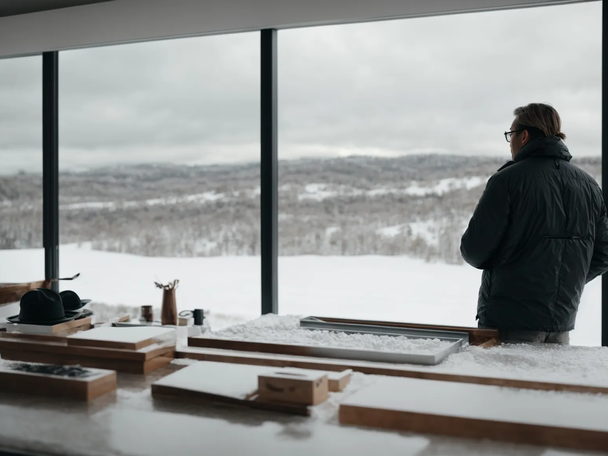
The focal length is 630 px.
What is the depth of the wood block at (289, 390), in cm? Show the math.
Endpoints: (257, 387), (328, 388)
Physical span ~ 15.3 cm
Apparent span = sqrt((328 - 257)**2 + (388 - 387)**2) = 71 px
Depth = focal length * physical span / apparent span = 630 * 15.3 / 71 = 135.8 cm
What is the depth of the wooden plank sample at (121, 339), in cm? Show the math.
Endpoints: (66, 338), (176, 338)
Physical span ~ 31.6 cm
Apparent span = 176 - 66 = 110 px
Depth = focal length * physical span / apparent span = 630 * 31.6 / 110 = 181.0 cm
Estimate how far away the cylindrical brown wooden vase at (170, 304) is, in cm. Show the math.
Endpoints: (169, 288), (169, 324)
Physical span ~ 20.9 cm
Apparent span = 324 - 288 = 36 px
Depth = focal length * physical span / apparent span = 630 * 20.9 / 36 = 365.8 cm
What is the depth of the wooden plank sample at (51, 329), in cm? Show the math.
Endpoints: (0, 328), (91, 321)
Physical span ~ 29.2 cm
Apparent span = sqrt((91 - 0)**2 + (328 - 321)**2) = 91 px
Depth = focal length * physical span / apparent span = 630 * 29.2 / 91 = 202.2 cm
